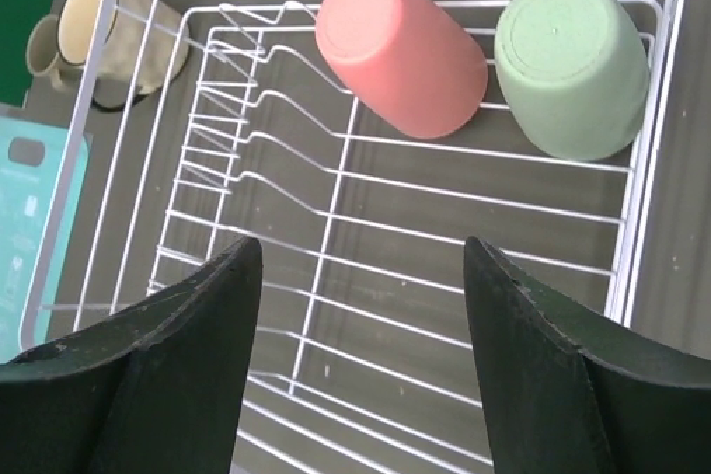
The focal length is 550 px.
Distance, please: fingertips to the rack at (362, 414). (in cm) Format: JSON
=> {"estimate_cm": 27.3}
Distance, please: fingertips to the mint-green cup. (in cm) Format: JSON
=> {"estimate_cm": 13.6}
